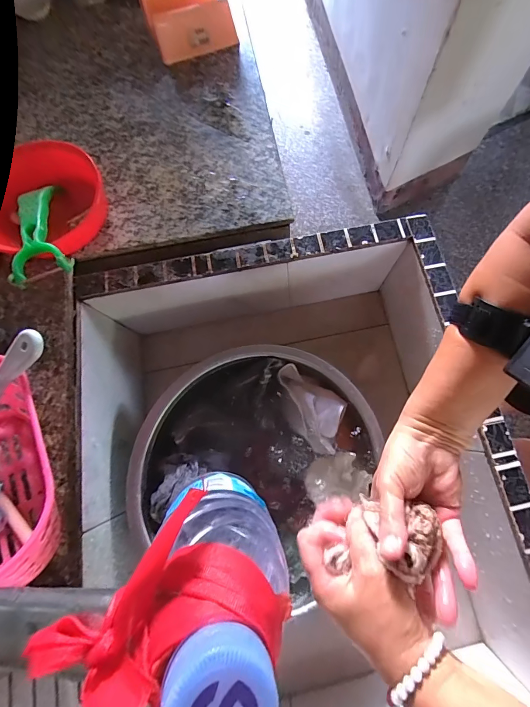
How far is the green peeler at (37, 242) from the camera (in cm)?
43.7
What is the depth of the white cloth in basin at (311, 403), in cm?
51.7
